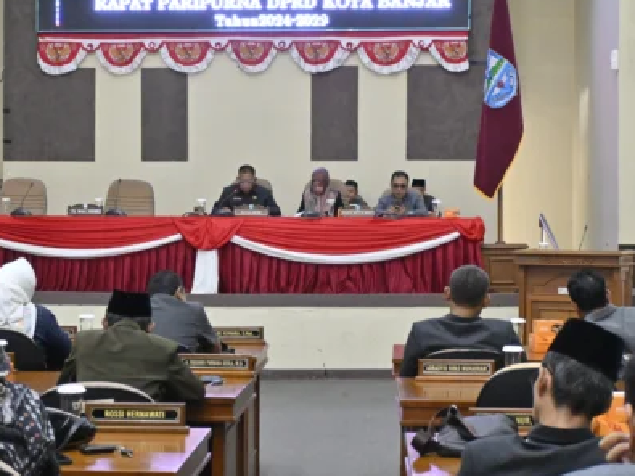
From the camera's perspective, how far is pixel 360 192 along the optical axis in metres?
12.1

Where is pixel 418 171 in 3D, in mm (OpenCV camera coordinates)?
(1041, -687, 12013)

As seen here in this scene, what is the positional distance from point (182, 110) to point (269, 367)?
13.6ft

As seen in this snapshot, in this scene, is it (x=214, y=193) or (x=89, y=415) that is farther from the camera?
(x=214, y=193)

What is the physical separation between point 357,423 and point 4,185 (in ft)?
19.1

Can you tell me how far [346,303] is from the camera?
875 centimetres

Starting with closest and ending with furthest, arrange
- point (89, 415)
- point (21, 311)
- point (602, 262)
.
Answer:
1. point (89, 415)
2. point (21, 311)
3. point (602, 262)

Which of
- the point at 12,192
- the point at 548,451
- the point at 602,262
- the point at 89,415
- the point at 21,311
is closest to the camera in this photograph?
the point at 548,451

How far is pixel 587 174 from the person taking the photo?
11414 mm

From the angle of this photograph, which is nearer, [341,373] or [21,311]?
[21,311]

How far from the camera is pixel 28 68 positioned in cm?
1213

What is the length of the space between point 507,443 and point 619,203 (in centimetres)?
783

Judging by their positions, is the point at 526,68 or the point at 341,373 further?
the point at 526,68

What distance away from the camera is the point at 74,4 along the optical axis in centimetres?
1201

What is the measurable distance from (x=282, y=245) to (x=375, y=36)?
153 inches

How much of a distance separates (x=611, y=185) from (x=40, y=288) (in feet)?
16.1

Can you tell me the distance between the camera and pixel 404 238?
8782 millimetres

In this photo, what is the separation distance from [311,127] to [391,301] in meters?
3.78

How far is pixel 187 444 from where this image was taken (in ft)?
9.61

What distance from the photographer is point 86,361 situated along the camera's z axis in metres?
3.90

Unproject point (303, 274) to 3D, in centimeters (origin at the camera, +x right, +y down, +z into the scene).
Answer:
(-11, 28, 886)

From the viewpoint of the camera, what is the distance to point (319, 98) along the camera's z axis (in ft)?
39.7

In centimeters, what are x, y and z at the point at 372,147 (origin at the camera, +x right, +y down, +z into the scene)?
(57, -94, 1208)
